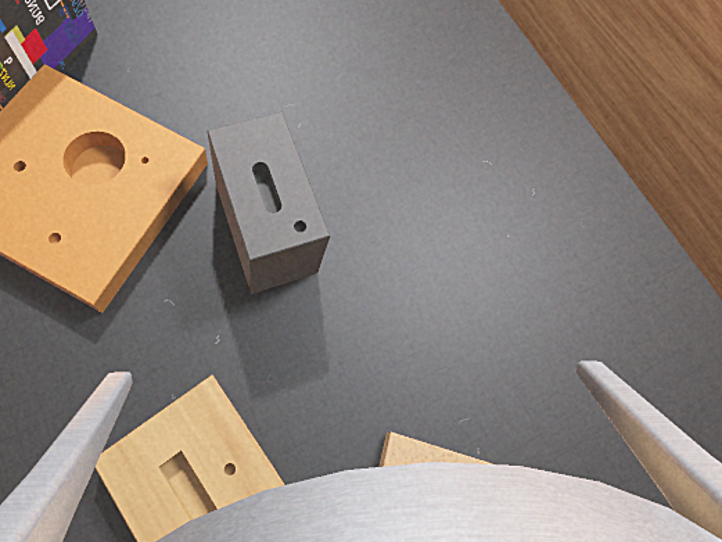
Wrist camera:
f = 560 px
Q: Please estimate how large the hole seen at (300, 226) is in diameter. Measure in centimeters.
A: 0.6
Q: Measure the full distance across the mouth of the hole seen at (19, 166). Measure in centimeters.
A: 0.6
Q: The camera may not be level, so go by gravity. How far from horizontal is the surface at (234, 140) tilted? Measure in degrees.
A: 0
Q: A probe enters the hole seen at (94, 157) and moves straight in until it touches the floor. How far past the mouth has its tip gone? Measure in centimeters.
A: 1.5
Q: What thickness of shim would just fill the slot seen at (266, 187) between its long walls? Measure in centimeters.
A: 0.8
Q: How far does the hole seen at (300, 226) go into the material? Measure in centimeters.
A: 0.5
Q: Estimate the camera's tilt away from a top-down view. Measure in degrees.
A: 20
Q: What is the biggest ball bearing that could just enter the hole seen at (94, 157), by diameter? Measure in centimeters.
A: 3.2
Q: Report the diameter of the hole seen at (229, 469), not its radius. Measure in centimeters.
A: 0.5
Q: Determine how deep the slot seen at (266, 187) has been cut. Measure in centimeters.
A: 0.8
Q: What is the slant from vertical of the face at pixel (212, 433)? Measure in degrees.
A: 90
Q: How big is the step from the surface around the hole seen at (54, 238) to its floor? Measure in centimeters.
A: 0.4
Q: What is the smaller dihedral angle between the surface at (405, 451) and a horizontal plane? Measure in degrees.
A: 0
